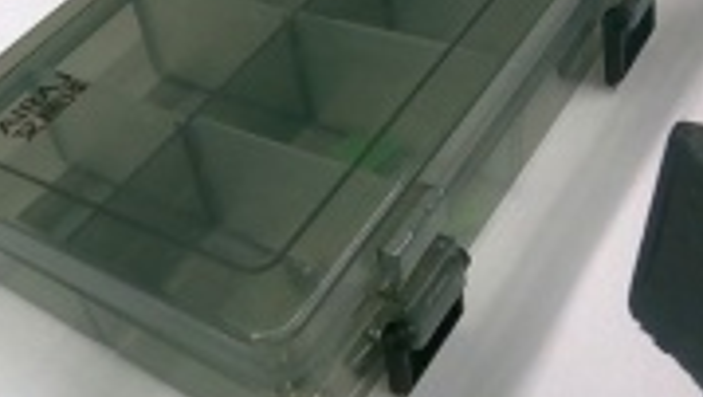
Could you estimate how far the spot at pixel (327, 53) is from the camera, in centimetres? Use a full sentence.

The z-distance from the camera to the spot at pixel (327, 53) is 24.0 centimetres.

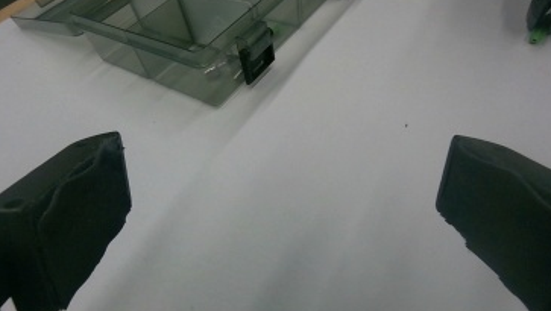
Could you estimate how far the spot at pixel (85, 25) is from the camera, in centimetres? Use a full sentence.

The z-distance from the camera to the spot at pixel (85, 25) is 21.9 centimetres.

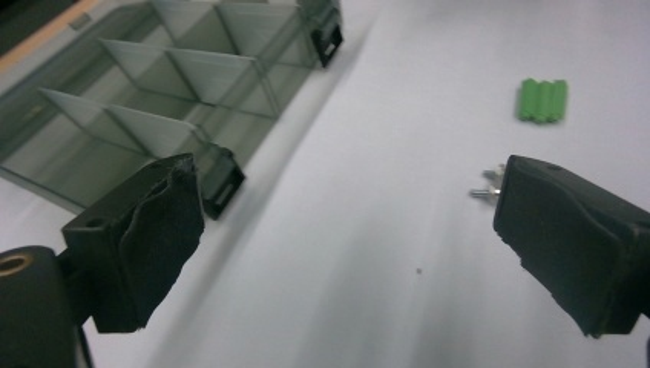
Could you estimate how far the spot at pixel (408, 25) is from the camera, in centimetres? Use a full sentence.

The z-distance from the camera to the spot at pixel (408, 25) is 22.7 centimetres.

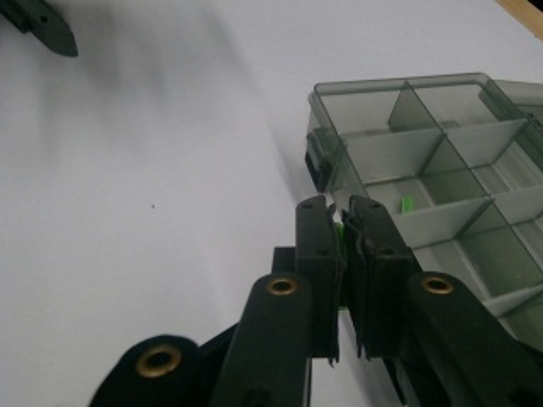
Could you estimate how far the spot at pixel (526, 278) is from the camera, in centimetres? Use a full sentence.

The z-distance from the camera to the spot at pixel (526, 278) is 16.2 centimetres.

